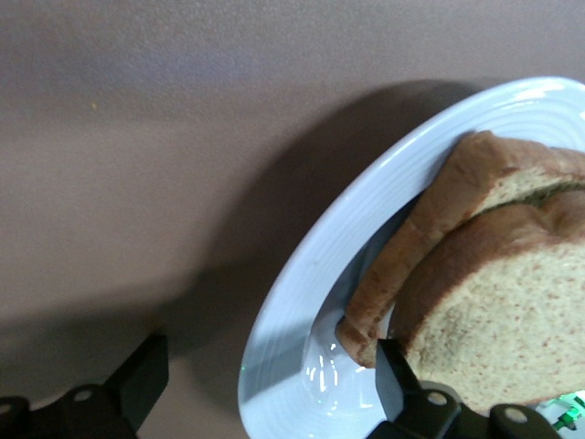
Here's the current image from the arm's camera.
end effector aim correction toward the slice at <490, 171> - right: 7.1 cm / up: 8.3 cm
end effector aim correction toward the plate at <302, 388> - right: 1.3 cm / down: 1.6 cm
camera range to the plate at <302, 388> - 16.7 cm
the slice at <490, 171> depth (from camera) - 10.9 cm
